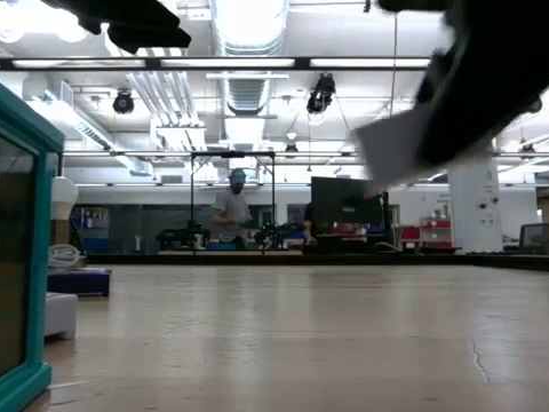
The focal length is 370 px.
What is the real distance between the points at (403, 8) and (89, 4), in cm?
23.7
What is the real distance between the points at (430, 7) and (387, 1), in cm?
2.5
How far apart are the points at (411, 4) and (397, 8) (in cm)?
0.8
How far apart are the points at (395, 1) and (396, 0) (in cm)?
0.1
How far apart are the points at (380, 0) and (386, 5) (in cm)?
0.7
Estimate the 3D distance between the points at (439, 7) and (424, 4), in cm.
0.9
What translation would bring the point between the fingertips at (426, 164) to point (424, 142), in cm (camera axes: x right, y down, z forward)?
-0.4, -1.0, -0.7
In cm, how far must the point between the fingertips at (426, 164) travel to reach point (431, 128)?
1.9
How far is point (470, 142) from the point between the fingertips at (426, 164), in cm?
2.2
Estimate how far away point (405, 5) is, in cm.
22.9
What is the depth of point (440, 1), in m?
0.219
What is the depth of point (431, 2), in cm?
22.1
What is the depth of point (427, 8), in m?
0.225
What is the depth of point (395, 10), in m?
0.231
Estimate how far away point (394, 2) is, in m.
0.229
